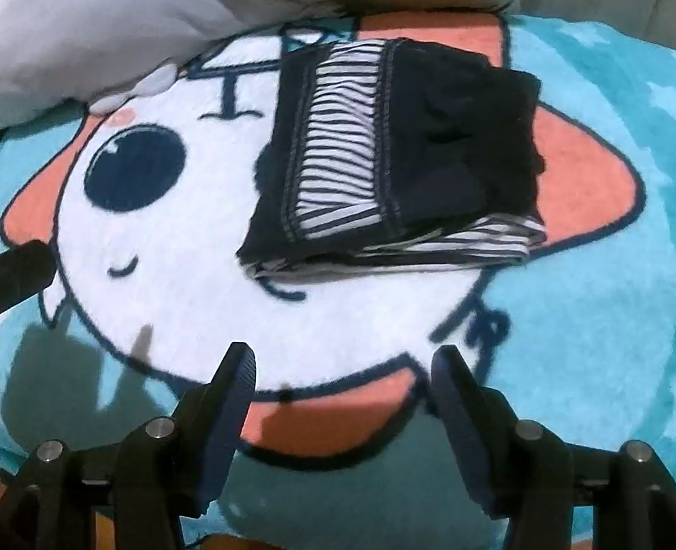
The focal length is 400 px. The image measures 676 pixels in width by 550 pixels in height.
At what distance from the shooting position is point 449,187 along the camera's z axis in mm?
170

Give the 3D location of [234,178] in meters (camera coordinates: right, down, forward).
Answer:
(-0.068, -0.063, 0.248)

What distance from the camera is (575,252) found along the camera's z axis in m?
0.195

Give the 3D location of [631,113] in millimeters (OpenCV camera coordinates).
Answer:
(235, -124, 230)

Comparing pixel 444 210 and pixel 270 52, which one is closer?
pixel 444 210

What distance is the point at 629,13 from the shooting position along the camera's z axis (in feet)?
0.868

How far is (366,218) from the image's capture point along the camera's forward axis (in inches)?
6.36

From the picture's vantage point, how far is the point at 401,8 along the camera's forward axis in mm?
302

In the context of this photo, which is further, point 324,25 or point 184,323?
point 324,25

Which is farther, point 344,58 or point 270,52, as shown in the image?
point 270,52

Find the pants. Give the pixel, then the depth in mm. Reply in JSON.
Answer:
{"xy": [399, 152], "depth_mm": 192}

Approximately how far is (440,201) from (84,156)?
0.305m

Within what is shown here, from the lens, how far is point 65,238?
24.7 cm

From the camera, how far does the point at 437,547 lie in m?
0.149

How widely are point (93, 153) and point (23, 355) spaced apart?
0.595ft

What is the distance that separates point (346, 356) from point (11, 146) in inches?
17.36

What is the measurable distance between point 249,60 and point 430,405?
300 mm

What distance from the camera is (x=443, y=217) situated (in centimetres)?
16.6
